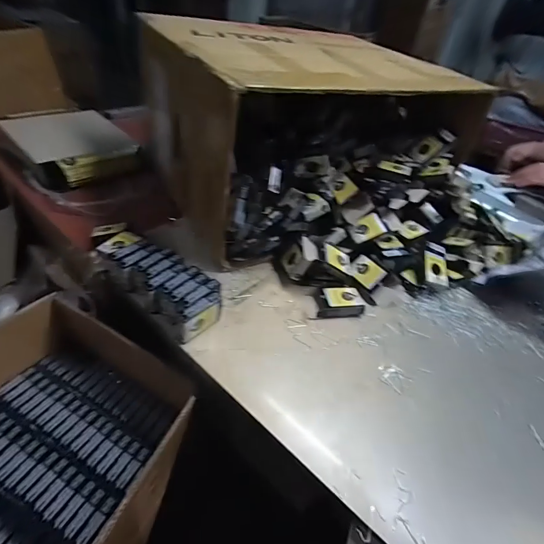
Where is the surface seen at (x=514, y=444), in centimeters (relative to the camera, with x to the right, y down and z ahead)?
(32.6, 23.2, 45.9)

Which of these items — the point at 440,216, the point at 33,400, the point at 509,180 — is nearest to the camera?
the point at 33,400

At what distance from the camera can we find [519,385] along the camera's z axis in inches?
20.45

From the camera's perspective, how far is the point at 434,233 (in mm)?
715

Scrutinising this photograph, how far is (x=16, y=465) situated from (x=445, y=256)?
31.32 inches

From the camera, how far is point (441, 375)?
0.529 m

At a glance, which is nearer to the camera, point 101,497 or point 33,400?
point 101,497

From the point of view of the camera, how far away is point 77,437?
54.0cm

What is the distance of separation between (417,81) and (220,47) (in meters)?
0.357

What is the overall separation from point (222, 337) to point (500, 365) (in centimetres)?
44.6

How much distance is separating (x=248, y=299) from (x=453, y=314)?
367 mm

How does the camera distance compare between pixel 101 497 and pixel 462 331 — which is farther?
pixel 462 331

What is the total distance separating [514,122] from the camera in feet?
6.298

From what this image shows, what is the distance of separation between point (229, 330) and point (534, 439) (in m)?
0.448

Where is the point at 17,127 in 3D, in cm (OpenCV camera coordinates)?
(-62.4, -35.4, 83.7)

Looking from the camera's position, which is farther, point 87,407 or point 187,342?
point 87,407

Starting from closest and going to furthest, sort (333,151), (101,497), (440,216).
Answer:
(101,497)
(440,216)
(333,151)

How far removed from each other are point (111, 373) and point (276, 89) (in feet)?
1.800

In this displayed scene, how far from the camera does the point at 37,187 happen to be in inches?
29.56

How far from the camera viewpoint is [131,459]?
0.525 meters

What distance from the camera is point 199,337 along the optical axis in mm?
510

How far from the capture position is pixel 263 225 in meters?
0.593

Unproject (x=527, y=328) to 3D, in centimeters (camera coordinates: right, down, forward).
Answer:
(46.3, 10.3, 62.0)
